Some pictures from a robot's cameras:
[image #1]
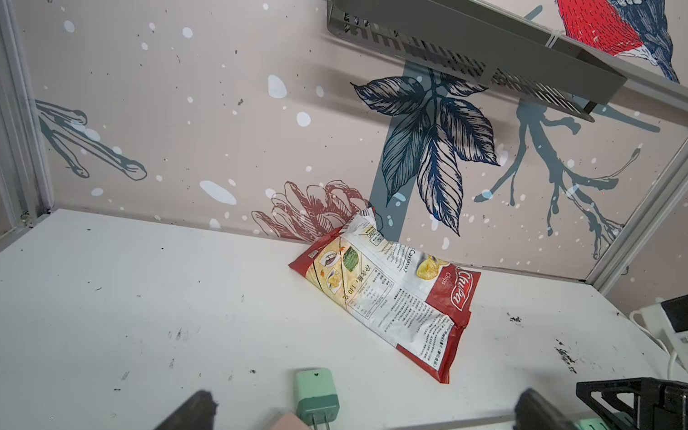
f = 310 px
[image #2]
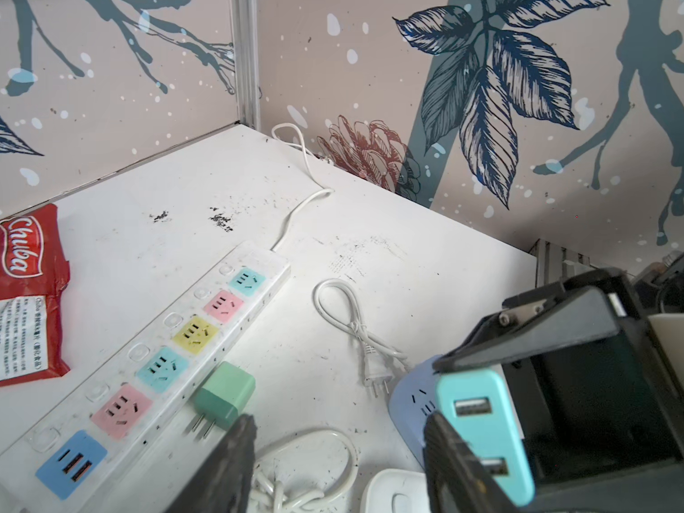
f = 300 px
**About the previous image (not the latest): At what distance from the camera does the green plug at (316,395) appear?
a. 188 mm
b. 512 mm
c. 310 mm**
c.

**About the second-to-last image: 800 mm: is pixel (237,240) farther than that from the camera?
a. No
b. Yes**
a.

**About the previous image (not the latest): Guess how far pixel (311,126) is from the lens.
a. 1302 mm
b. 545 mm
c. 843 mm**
b.

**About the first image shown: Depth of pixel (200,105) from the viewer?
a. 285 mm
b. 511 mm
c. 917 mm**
b.

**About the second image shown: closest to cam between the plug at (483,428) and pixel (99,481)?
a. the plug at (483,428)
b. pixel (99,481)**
a.

